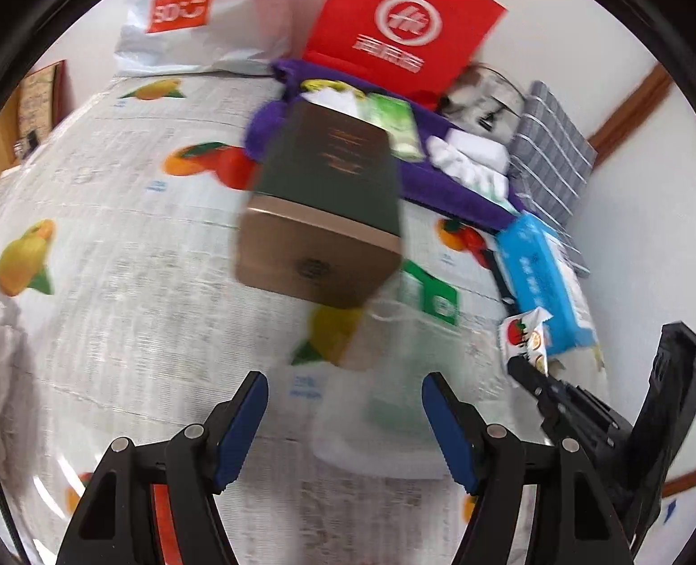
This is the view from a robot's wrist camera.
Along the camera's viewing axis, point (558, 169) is 0.380 m out.
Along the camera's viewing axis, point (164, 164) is 0.166 m out.
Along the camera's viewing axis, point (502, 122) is 0.367 m out.
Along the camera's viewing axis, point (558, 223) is 0.467 m out.
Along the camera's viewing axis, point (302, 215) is 0.109 m out.
